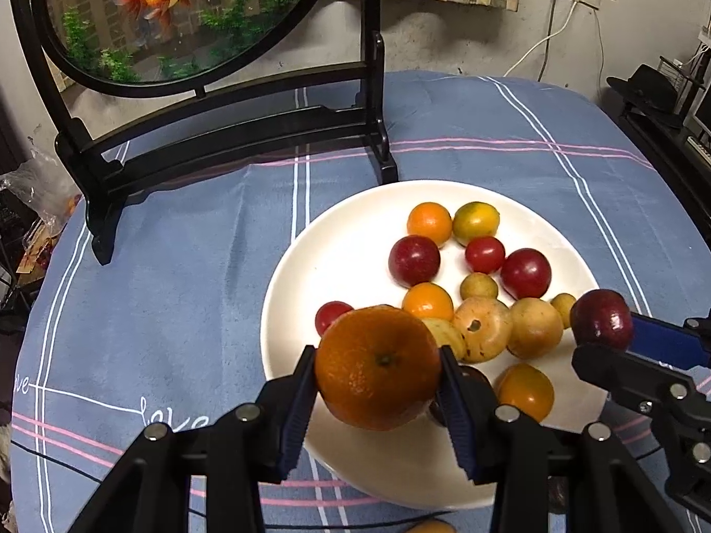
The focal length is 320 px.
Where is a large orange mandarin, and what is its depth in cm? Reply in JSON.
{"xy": [377, 359], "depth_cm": 9.6}
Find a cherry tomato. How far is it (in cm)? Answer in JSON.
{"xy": [484, 253], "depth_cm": 22.9}
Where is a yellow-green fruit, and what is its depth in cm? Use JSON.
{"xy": [475, 220], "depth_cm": 24.4}
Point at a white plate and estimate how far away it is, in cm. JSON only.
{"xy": [406, 465], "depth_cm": 16.9}
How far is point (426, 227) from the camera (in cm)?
24.5
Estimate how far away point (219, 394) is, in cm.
20.0
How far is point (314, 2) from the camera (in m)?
0.199
